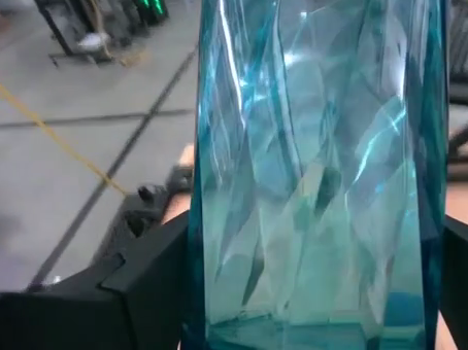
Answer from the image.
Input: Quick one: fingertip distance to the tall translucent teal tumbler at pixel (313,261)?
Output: 3.6 cm
